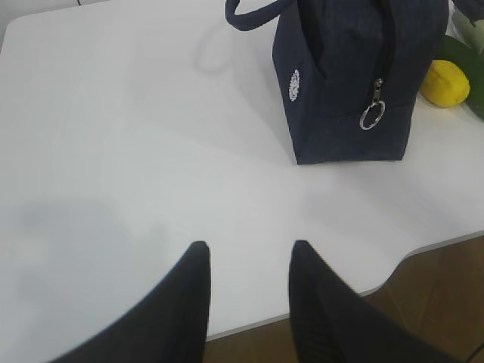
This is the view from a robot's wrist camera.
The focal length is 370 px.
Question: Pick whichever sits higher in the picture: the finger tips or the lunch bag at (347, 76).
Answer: The lunch bag at (347, 76)

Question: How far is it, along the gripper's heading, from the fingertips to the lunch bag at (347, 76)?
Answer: About 22.7 cm

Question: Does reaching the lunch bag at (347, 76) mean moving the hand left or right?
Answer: Right

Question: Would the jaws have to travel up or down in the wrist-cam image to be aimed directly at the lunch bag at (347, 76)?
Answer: Up

